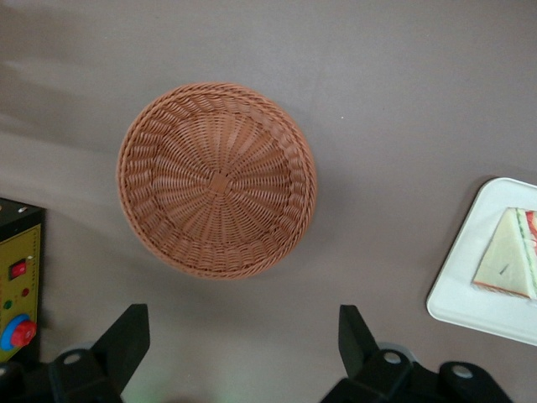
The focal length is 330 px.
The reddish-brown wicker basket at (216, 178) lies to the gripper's left.
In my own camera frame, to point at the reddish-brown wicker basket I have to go up.
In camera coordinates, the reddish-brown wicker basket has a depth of 508 mm.
